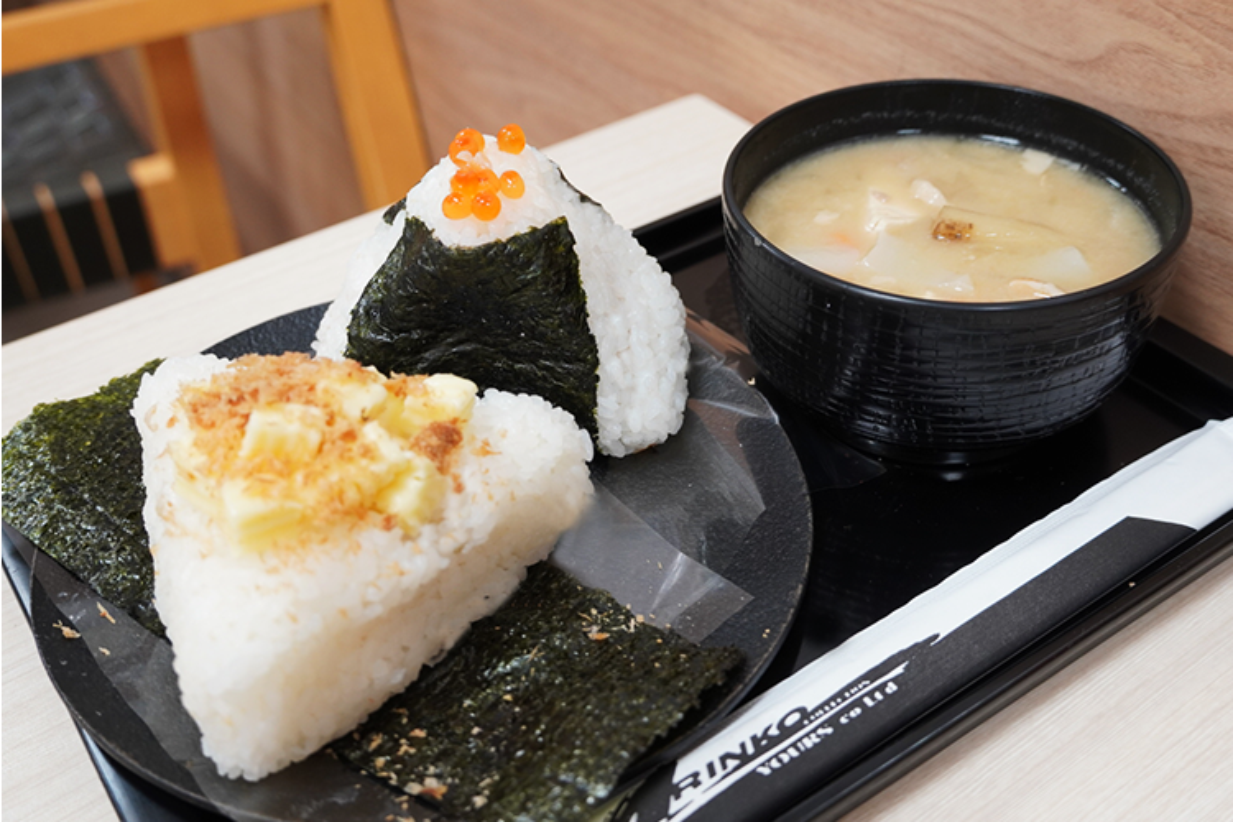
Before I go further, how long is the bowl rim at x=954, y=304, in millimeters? 110 millimeters
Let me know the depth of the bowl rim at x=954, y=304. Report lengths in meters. 0.352 meters
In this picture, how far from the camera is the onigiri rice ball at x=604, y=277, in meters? 0.409 meters
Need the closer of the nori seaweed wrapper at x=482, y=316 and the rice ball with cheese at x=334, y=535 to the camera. the rice ball with cheese
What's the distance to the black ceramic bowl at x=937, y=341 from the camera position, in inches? 14.1 inches
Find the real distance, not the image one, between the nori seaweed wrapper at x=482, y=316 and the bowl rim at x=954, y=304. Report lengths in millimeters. 120 millimeters
